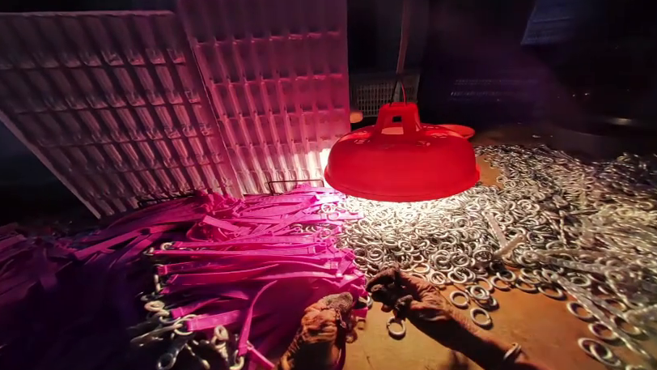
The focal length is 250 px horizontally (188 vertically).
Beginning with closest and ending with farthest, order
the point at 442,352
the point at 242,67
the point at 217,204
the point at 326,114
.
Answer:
the point at 442,352 → the point at 242,67 → the point at 326,114 → the point at 217,204

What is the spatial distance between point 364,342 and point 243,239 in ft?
0.964

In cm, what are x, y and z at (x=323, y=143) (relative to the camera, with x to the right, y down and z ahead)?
(-1.3, -13.2, 59.9)

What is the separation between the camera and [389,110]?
40.0 centimetres

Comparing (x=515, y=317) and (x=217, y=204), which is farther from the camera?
(x=217, y=204)

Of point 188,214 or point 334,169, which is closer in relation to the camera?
point 334,169

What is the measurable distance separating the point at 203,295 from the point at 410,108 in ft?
1.635

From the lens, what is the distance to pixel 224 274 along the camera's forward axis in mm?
396

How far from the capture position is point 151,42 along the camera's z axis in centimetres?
42.8

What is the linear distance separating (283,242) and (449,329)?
0.997 ft

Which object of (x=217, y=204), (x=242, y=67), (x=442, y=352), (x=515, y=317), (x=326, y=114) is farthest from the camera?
(x=217, y=204)

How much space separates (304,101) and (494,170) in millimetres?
630

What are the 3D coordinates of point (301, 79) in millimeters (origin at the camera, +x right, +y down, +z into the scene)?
(-55, -281, 507)

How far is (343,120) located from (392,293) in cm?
46.1

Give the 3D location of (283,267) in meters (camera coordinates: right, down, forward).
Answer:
(-0.073, 0.179, 0.407)

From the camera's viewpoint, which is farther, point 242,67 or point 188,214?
point 188,214

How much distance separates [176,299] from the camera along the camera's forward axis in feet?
1.224

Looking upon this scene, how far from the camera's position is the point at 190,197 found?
65.1 centimetres

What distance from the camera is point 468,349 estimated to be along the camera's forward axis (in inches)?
10.15

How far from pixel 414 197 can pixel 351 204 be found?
0.801 ft

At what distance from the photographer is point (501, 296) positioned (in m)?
0.410

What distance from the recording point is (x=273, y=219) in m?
0.582

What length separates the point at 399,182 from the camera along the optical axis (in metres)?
0.369
